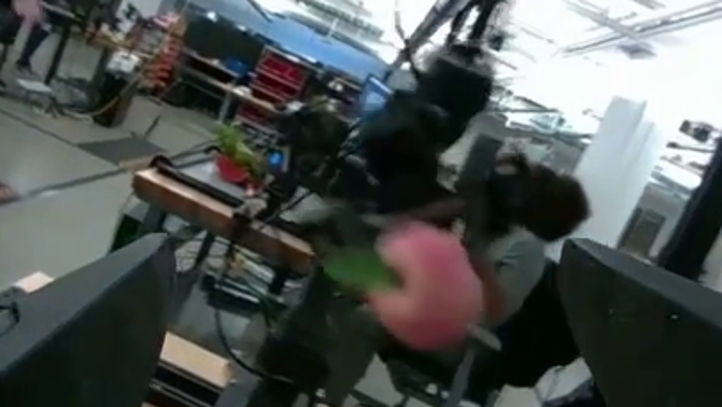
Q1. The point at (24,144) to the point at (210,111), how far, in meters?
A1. 1.828 m.

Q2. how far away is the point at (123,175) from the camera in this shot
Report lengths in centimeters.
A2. 448.5 cm.

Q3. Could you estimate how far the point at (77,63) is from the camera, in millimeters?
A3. 5340 mm.

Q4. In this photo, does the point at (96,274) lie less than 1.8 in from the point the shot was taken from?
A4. No.

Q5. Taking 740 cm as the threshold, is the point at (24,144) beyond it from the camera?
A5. No.

